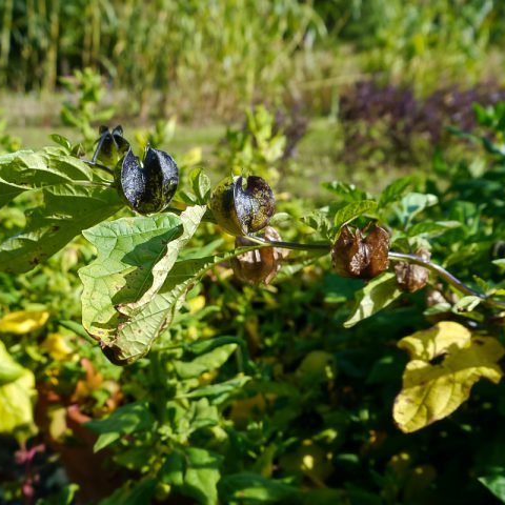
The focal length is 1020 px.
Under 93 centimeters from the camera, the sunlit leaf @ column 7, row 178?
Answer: Yep.
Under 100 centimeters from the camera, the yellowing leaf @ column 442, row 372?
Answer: Yep.
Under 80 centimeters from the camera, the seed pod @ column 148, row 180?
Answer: Yep.
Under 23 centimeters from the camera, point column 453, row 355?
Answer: Nope.
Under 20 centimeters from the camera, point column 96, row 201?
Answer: Nope.
